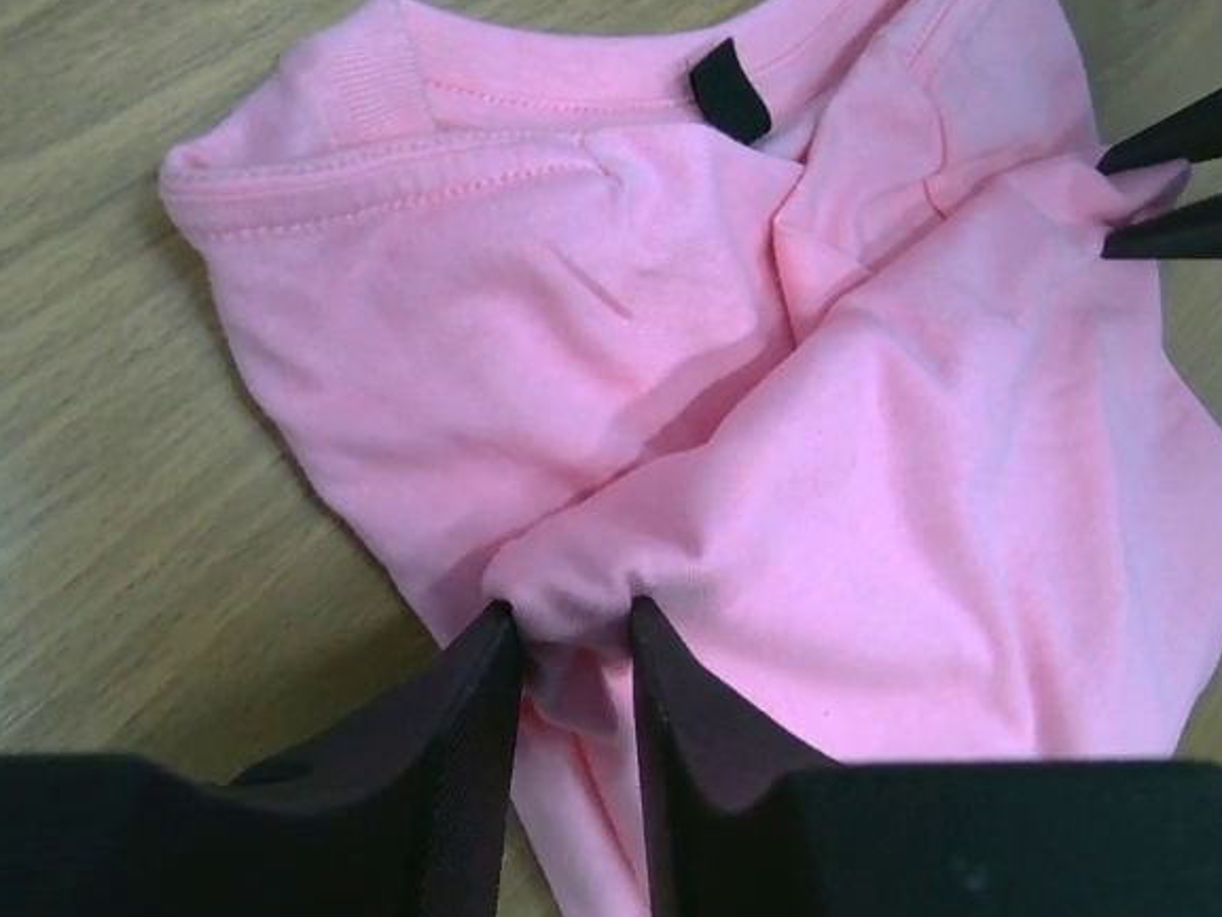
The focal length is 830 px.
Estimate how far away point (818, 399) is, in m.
0.16
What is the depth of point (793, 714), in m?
0.17
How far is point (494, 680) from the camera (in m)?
0.11
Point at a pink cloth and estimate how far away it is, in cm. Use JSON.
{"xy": [820, 386], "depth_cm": 16.1}
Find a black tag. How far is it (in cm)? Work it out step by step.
Location: (731, 104)
Edges: (706, 58), (751, 142)
Size in the image = sqrt((751 - 706)^2 + (142 - 58)^2) = 95 px
Actual size ≈ 1.9 cm
Depth = focal length * actual size / size in the image = 830 * 1.9 / 95 = 16.6 cm
